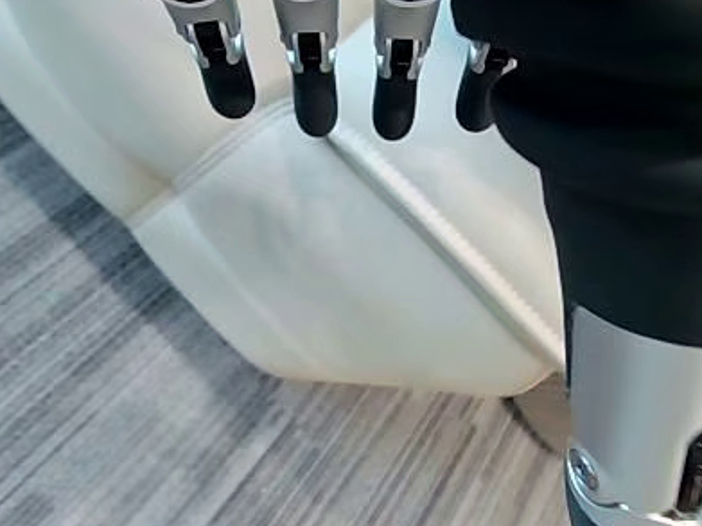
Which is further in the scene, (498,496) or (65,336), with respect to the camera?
(498,496)

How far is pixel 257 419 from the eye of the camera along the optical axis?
64.6cm

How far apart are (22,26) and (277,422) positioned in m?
0.476

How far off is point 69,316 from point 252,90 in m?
0.474

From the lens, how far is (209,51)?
140 millimetres

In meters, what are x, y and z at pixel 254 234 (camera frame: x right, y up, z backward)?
(-0.065, 0.019, -0.365)

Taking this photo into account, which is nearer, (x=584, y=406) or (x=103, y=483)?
(x=584, y=406)

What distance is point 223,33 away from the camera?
0.444 feet

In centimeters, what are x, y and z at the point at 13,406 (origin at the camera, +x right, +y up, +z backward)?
(-31.2, -13.2, -52.0)

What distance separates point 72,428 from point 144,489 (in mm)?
96

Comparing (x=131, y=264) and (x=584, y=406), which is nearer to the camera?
(x=584, y=406)

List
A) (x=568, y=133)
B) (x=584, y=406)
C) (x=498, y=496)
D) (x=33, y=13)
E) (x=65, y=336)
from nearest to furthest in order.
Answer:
(x=568, y=133) → (x=584, y=406) → (x=33, y=13) → (x=65, y=336) → (x=498, y=496)

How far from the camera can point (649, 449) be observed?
0.068 metres

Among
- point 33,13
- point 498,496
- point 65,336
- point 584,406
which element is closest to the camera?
point 584,406

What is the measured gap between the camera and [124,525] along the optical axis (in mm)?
562

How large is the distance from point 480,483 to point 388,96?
0.767 m

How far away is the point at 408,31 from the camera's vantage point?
14.5cm

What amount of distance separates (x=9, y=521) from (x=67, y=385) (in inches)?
4.86

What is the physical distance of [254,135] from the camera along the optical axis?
0.979 feet

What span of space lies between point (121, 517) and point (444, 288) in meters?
0.452

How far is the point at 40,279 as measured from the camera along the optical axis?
1.779 feet

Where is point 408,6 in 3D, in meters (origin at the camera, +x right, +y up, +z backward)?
(0.014, 0.064, -0.135)

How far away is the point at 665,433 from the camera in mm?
66
